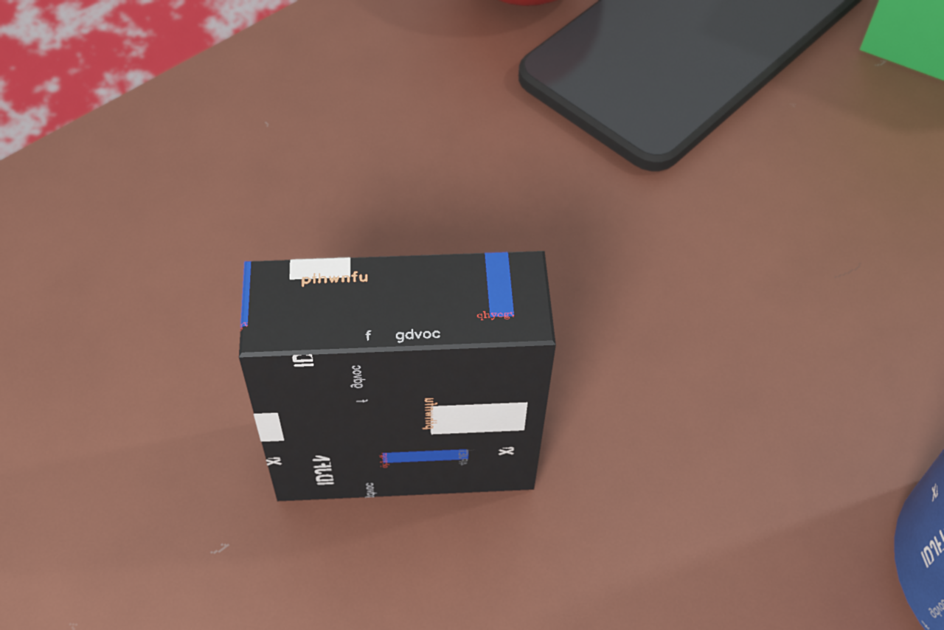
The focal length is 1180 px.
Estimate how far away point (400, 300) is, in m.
0.284
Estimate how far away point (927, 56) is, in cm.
43.7
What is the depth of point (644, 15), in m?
0.447
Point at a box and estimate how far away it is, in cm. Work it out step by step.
Location: (398, 372)
Opposite edges: (245, 381), (551, 371)
Span in the image = √((551 − 245)² + (381 − 371)²) = 306 px
Real span ≈ 7.4 cm
Distance from the camera = focal length × real span / span in the image = 1180 × 7.4 / 306 = 28.5 cm
